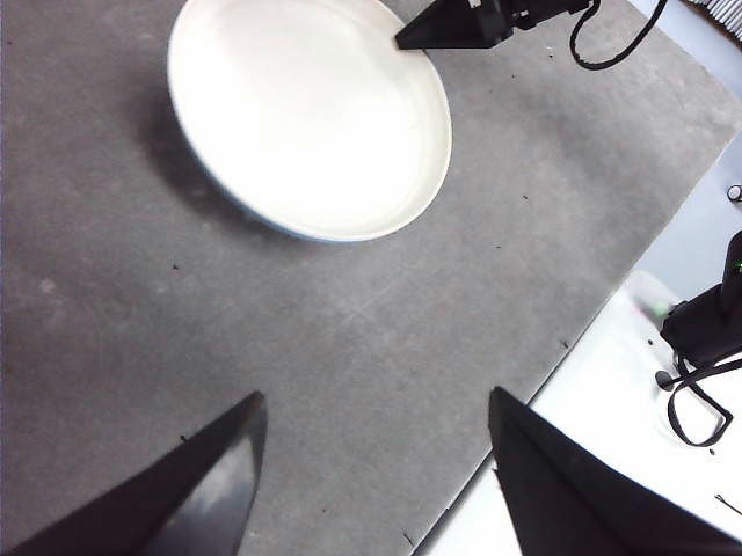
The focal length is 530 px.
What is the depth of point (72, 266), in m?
0.354
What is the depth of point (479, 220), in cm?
50.6
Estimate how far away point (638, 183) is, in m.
0.621
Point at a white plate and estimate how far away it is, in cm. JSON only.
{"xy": [320, 124], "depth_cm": 42.1}
